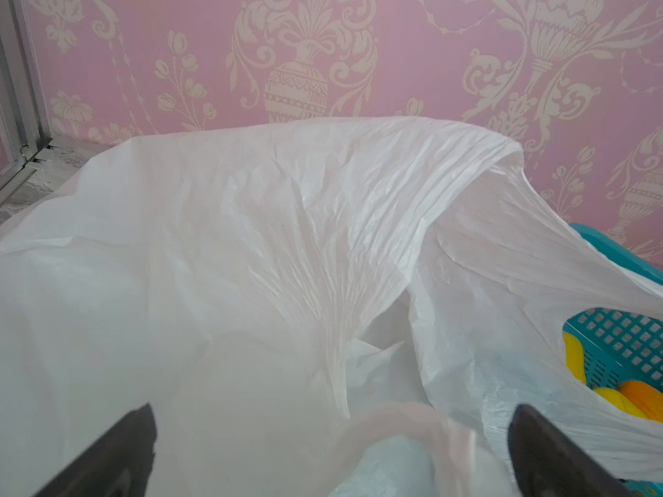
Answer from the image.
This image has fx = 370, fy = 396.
- camera depth of the surface at (x=20, y=148): 46.4 centimeters
- estimated depth of the surface at (x=528, y=445): 9.0 centimeters
- deeper object, the surface at (x=570, y=109) vs the surface at (x=165, y=0): the surface at (x=570, y=109)
- the surface at (x=77, y=470) range from camera: 7.6 centimeters
- the surface at (x=37, y=194) depth: 39.2 centimeters
- the surface at (x=525, y=16) depth value: 40.0 centimeters
